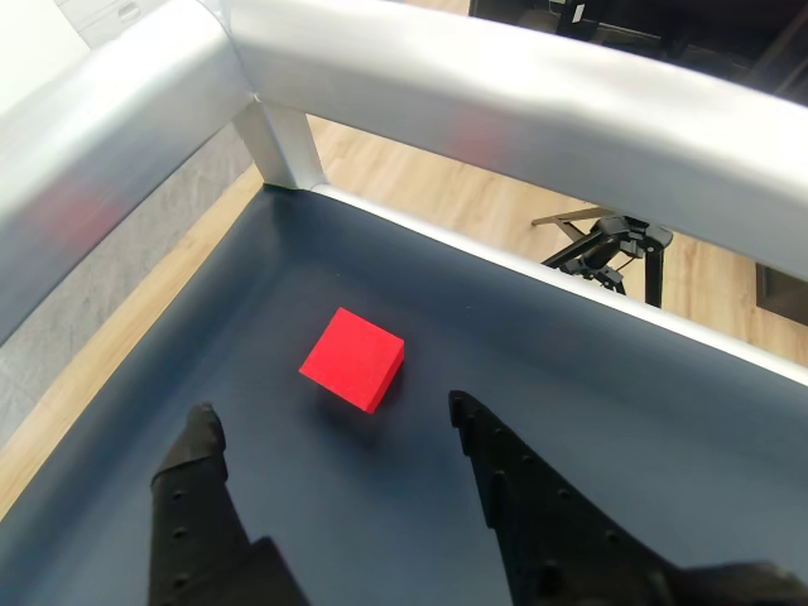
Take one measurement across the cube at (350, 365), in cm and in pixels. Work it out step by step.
Real size ≈ 3.1 cm
Edge pixels: (334, 394), (375, 326)
Size in pixels = sqrt((375 - 334)^2 + (394 - 326)^2) = 79 px
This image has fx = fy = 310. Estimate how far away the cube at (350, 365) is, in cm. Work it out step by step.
Distance from the camera = focal length * real size / size in pixels = 310 * 3.1 / 79 = 12.2 cm
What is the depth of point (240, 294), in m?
0.164
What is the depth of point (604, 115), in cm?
8.3
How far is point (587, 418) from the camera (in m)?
0.135
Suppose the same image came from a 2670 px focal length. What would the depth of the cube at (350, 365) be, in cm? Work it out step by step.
Distance from the camera = focal length * real size / size in pixels = 2670 * 3.1 / 79 = 104.8 cm
